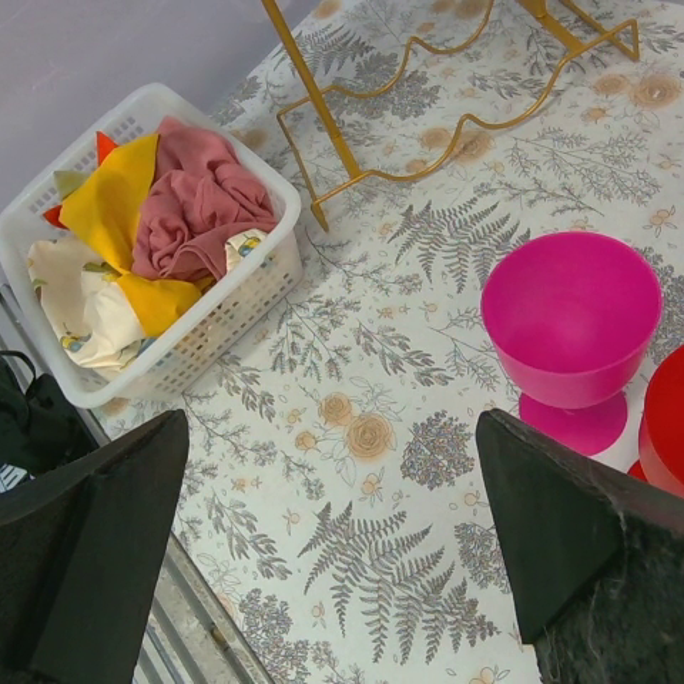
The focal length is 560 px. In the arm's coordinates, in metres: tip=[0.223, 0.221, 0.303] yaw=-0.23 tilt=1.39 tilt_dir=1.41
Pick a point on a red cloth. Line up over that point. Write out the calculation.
Red cloth: at (205, 198)
Spot straight below the gripper: (494, 564)
Error right in the picture ≈ -0.197 m
Error up in the picture ≈ 0.308 m
Picture right, in the arm's axes = (cos(yaw), sin(yaw)) = (cos(-0.23), sin(-0.23)) = (0.974, -0.228)
Picture up, in the arm's axes = (-sin(yaw), cos(yaw)) = (0.228, 0.974)
Move = error right × picture right + error up × picture up = -0.197 × (0.974, -0.228) + 0.308 × (0.228, 0.974) = (-0.122, 0.345) m
Goal = tip + move = (0.223, 0.221) + (-0.122, 0.345) = (0.101, 0.566) m
Length of the move = √((-0.122)² + 0.345²) = 0.366 m
Lined up to begin with (within 0.02 m)? 0.366 ≥ 0.02, so no
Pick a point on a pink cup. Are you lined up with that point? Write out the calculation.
Pink cup: at (573, 302)
Spot straight below the gripper: (494, 564)
Error right in the picture ≈ 0.081 m
Error up in the picture ≈ 0.132 m
Picture right, in the arm's axes = (cos(yaw), sin(yaw)) = (cos(-0.23), sin(-0.23)) = (0.974, -0.228)
Picture up, in the arm's axes = (-sin(yaw), cos(yaw)) = (0.228, 0.974)
Move = error right × picture right + error up × picture up = 0.081 × (0.974, -0.228) + 0.132 × (0.228, 0.974) = (0.109, 0.110) m
Goal = tip + move = (0.223, 0.221) + (0.109, 0.110) = (0.332, 0.331) m
Length of the move = √(0.109² + 0.110²) = 0.155 m
Lined up (within 0.02 m)? 0.155 ≥ 0.02, so no
